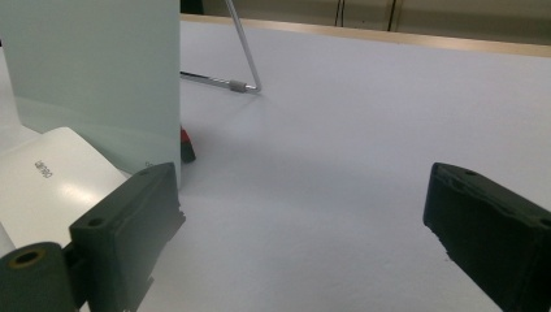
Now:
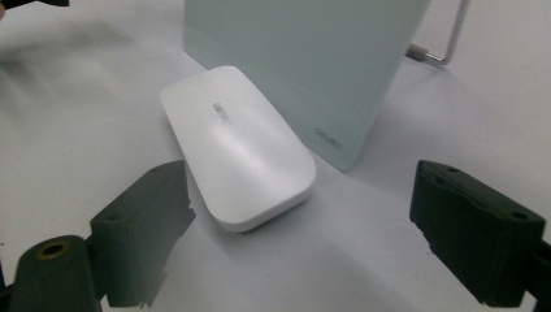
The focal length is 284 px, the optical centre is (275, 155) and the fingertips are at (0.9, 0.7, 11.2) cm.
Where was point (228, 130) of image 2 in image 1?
[48, 182]
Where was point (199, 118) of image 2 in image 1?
[19, 179]
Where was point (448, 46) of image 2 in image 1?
[254, 76]
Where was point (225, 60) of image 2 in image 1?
[59, 120]
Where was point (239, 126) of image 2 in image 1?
[60, 175]
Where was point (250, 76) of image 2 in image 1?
[79, 130]
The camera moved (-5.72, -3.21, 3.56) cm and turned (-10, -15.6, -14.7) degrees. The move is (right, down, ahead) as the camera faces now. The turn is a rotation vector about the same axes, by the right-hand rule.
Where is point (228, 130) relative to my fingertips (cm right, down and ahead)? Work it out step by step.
Same point in image 1: (48, 182)
Lens distortion: small
Corrected for the turn = (48, 182) rotated by (10, 15.6, 14.7) degrees = (158, 91)
Parallax in x = 158 - 228 = -70 px
Pixels from centre = 158 - 275 = -117 px
Depth = (focal length * move right - pixels from centre * move ahead) / parallax = (284 * (-5.72) - (-117) * 3.56) / (-70) = (-1624.48 - (-416.52)) / (-70) = -1207.96 / (-70) = 17.3 cm
Right of the camera = (x - centre x) * depth / focal length = (228 - 275) * 17.3 / 284 = -2.9 cm
Down from the camera = (y - centre y) * depth / focal length = (130 - 155) * 17.3 / 284 = -1.5 cm
From the fingertips = (right, down, depth) - fingertips = (-2.9, -1.5, 17.3) - (0.9, 0.7, 11.2) = (-3.8, -2.2, 6.1) cm
Between the fingers? no
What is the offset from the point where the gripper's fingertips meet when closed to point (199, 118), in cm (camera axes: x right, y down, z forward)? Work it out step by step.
Same point in image 1: (19, 179)
Lens distortion: small
Corrected for the turn = (19, 179) rotated by (10, 15.6, 14.7) degrees = (138, 83)
Parallax in x = 138 - 199 = -61 px
Pixels from centre = 138 - 275 = -137 px
Depth = (focal length * move right - pixels from centre * move ahead) / parallax = (284 * (-5.72) - (-137) * 3.56) / (-61) = (-1624.48 - (-487.72)) / (-61) = -1136.76 / (-61) = 18.6 cm
Right of the camera = (x - centre x) * depth / focal length = (199 - 275) * 18.6 / 284 = -5.0 cm
Down from the camera = (y - centre y) * depth / focal length = (118 - 155) * 18.6 / 284 = -2.4 cm
From the fingertips = (right, down, depth) - fingertips = (-5.0, -2.4, 18.6) - (0.9, 0.7, 11.2) = (-5.9, -3.1, 7.4) cm
Between the fingers? no
